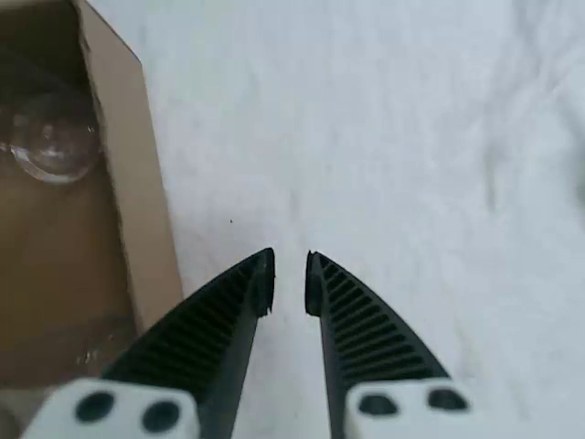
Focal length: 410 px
How far is the spot at [440, 78] from where the picture was taken? Give it in mm.
Answer: 176 mm
How far is the spot at [428, 264] from where the picture was taken? Give it in mm.
Answer: 169 mm
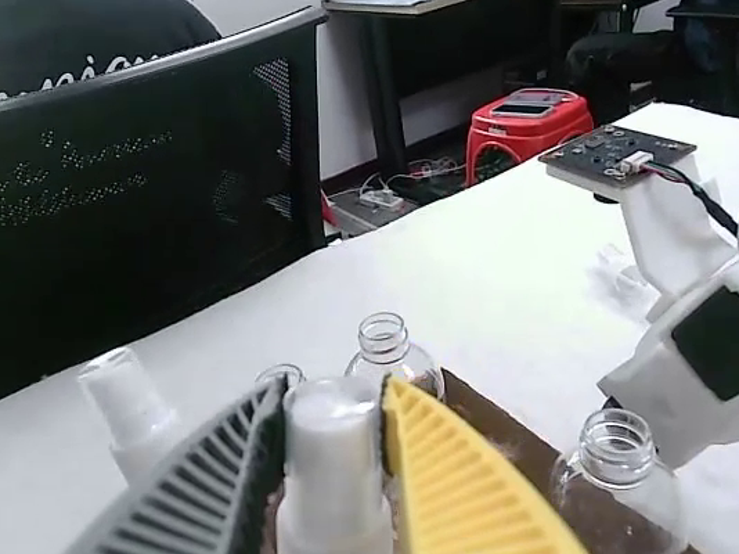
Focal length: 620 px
How far is the spot at [420, 147] from where the picture was taken? Give it in mm.
Answer: 2325 mm
How far is the spot at [541, 198] from where the picture was taken? Give it in mm.
Answer: 570 mm
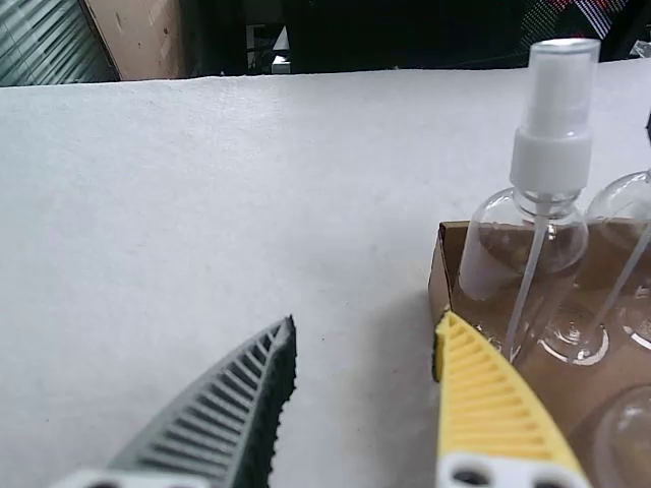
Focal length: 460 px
How far is the spot at [104, 348] from where the picture was taken? Give it in mm.
Answer: 244 mm
How far is the spot at [90, 383] from where the picture was taken? Give it in mm.
Answer: 230 mm
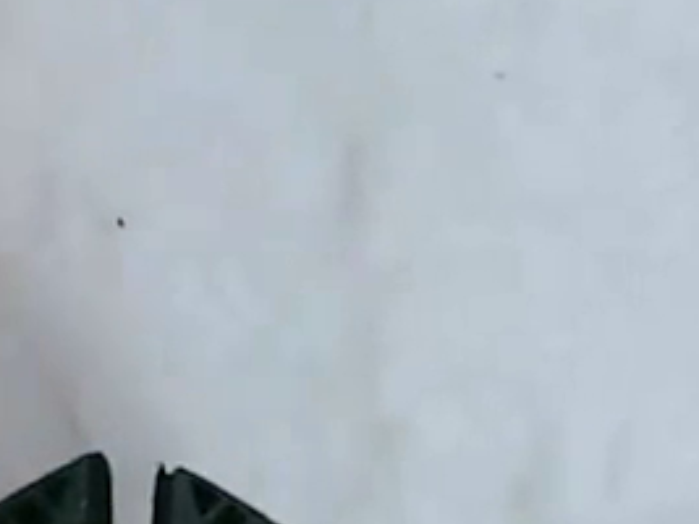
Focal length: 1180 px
How far is the spot at [221, 116] from where the picture was taken? Give it in mm.
Answer: 141 mm
How far is the spot at [71, 37] from where the picture was taken? Give it in mm.
Answer: 139 mm
